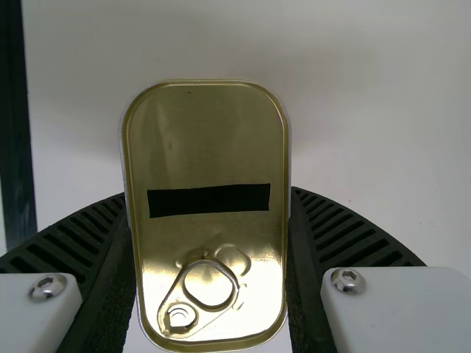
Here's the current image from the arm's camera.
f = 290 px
Can you tell how far the tin is from the camera (inches)? Leave out the unit.
3.7
What is the true length of the plain black strip at pixel column 249, row 196, not its size in pixels (inches)? Leave out the unit.
1.6
If I'm looking through this camera, how far away is the plain black strip at pixel column 249, row 196 (inches)? Leave out the unit.
3.9
